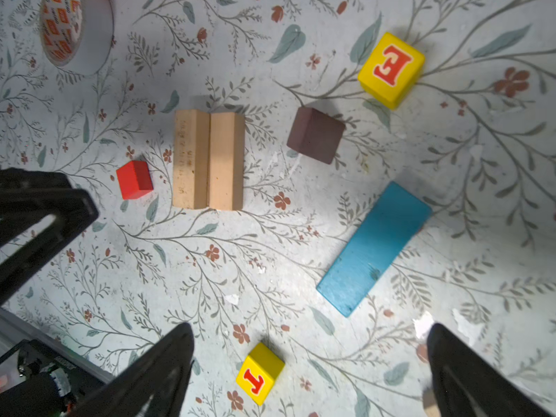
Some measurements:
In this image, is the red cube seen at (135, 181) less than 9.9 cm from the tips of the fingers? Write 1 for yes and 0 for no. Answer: 0
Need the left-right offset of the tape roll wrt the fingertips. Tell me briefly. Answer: Maybe 22.1 cm left.
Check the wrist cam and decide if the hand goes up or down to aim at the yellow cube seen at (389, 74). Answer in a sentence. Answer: Go up.
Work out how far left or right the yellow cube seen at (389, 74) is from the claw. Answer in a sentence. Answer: It's 4.9 cm right.
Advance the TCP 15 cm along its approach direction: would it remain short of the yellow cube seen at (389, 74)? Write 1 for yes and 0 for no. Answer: 0
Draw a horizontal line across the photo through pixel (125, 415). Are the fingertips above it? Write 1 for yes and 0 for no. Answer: 1.
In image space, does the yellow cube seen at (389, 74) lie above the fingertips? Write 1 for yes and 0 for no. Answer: 1.
